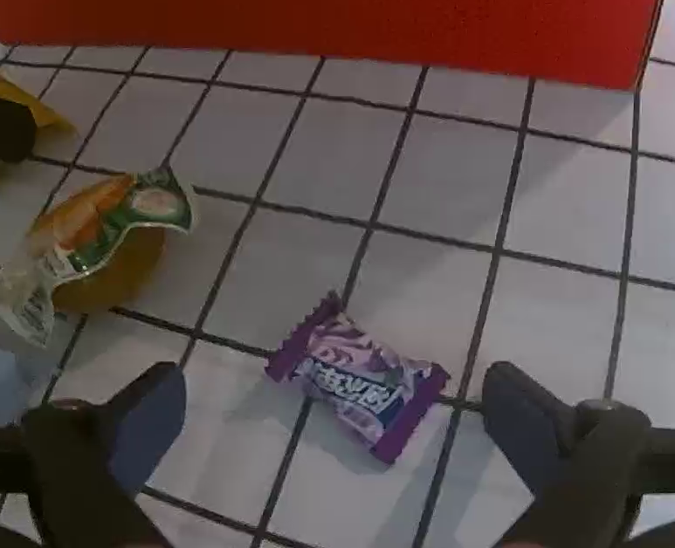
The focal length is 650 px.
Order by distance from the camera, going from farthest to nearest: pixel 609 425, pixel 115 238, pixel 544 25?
pixel 544 25, pixel 115 238, pixel 609 425

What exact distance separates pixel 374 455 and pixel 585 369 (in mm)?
61

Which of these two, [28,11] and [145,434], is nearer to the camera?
[145,434]

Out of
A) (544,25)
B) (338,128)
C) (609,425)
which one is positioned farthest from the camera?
(338,128)

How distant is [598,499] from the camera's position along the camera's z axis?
0.068m

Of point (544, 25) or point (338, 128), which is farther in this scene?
point (338, 128)

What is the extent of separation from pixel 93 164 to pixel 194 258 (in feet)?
0.203

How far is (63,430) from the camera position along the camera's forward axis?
0.083 m

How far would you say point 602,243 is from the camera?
0.183 metres

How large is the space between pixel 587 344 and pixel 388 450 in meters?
0.062

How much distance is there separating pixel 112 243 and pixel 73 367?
0.047 m

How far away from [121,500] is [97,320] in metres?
0.135

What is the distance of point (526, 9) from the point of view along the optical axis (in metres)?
0.186

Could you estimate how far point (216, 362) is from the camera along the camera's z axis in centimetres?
18.2

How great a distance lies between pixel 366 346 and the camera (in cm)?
16.7

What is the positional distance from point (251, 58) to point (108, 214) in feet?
0.331

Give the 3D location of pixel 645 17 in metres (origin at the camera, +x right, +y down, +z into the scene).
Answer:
(0.097, -0.079, 0.175)

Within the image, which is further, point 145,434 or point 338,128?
point 338,128

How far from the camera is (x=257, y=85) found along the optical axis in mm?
232

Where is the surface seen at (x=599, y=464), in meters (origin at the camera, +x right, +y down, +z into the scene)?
(0.033, 0.025, 0.076)

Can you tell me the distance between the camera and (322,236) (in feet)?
0.649

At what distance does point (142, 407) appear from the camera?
0.337 feet

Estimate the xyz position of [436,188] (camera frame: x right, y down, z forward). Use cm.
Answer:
(3.1, -2.6, 20.0)
